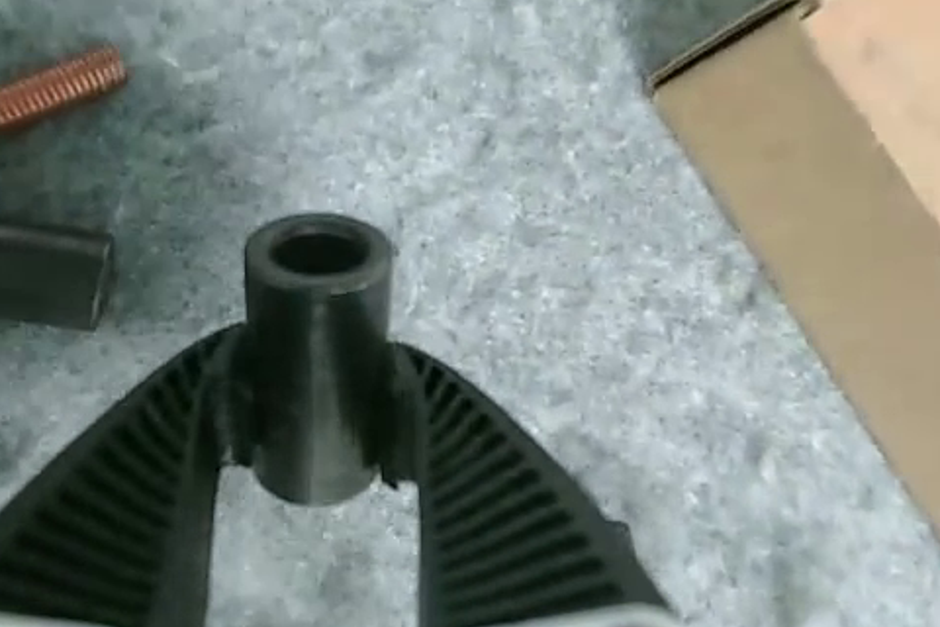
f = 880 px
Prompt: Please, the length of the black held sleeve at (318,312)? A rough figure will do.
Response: 4 cm

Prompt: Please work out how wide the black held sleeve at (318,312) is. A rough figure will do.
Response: 2 cm

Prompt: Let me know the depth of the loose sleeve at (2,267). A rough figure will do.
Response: 15 cm

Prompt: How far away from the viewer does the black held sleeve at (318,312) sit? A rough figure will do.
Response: 11 cm

